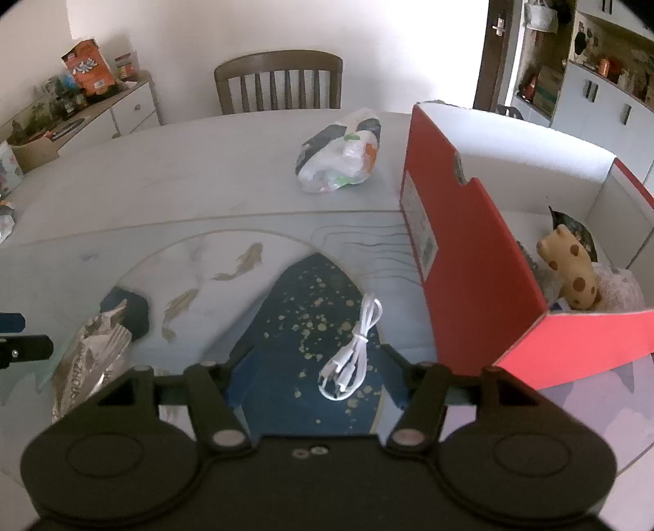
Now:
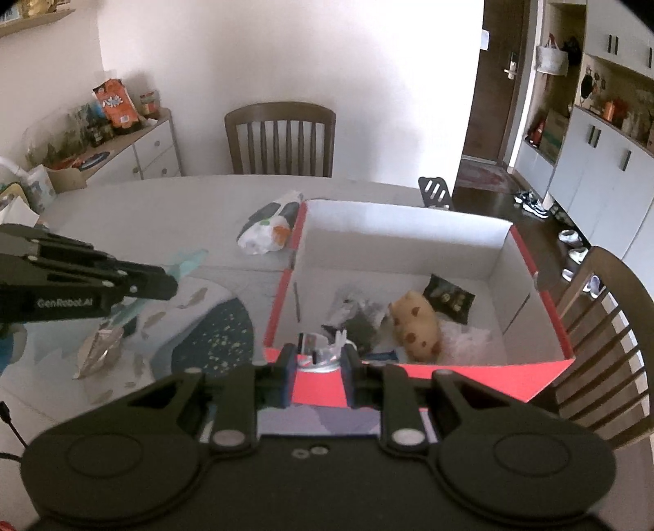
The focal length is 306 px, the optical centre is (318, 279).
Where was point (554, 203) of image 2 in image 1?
hidden
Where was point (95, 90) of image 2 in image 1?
[64, 57]
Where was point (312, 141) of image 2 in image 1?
[315, 91]
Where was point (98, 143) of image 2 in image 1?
[70, 114]
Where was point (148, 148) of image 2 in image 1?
[128, 113]
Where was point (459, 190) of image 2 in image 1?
hidden
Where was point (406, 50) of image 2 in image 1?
out of view
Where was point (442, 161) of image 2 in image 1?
hidden
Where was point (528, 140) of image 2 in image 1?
[520, 95]
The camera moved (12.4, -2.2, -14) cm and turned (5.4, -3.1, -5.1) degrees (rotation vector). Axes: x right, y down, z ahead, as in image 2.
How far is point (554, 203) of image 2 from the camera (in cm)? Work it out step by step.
Match in image 1: hidden, so can't triangulate
Depth ≈ 193.4 cm
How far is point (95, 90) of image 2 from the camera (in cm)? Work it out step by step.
Match in image 1: (64, 57)
Lens distortion: too large to triangulate
Depth ≈ 80.3 cm
